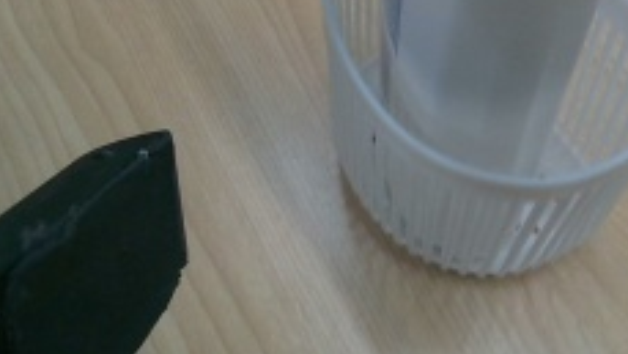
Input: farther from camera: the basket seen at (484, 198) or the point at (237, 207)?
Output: point at (237, 207)
